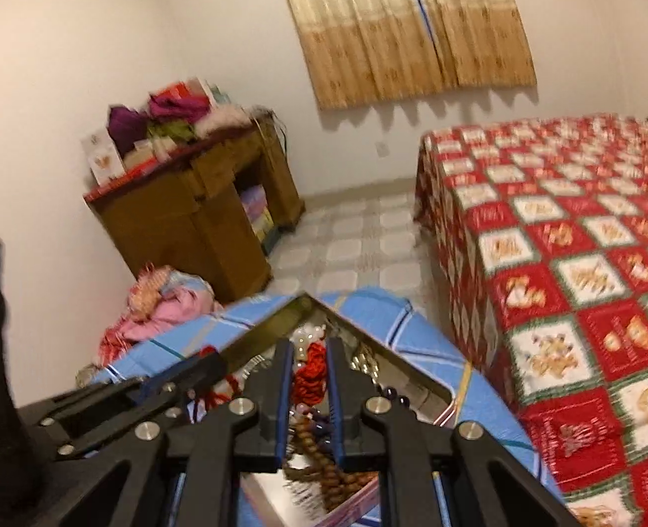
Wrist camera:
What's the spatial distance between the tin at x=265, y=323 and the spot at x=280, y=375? 0.23 metres
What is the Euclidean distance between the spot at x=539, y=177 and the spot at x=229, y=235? 1.15 metres
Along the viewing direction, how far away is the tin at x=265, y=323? 0.31 metres
